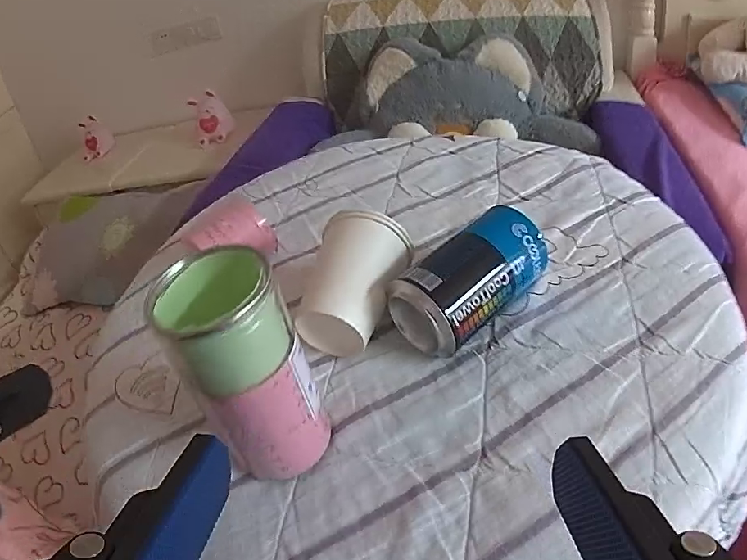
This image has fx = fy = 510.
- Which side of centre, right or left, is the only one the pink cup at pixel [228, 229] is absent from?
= right
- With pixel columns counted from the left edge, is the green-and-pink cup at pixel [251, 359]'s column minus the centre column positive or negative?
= negative
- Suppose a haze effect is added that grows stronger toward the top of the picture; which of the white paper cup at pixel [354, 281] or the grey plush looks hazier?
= the grey plush
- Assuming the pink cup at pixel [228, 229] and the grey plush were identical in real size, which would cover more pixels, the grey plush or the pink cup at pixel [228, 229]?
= the pink cup
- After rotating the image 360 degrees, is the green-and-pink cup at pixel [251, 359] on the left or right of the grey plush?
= left
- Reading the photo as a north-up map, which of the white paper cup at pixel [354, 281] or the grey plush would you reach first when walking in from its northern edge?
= the grey plush
